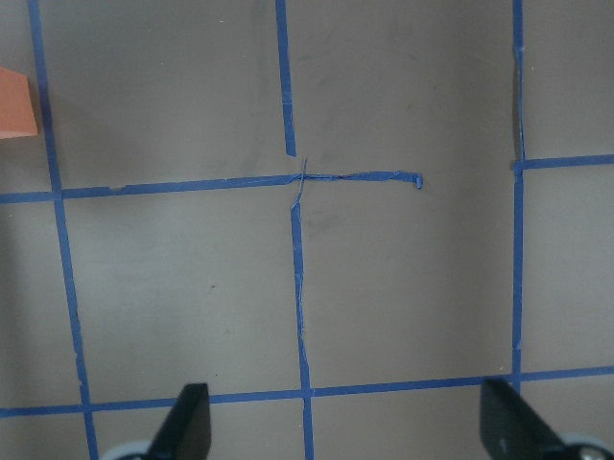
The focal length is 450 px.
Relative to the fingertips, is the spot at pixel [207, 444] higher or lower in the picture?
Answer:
lower
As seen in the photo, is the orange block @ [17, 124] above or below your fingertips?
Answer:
above
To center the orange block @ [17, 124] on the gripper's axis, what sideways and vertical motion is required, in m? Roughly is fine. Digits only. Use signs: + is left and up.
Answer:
[0.29, 0.13]
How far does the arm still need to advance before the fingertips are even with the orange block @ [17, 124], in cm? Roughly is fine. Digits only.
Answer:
26
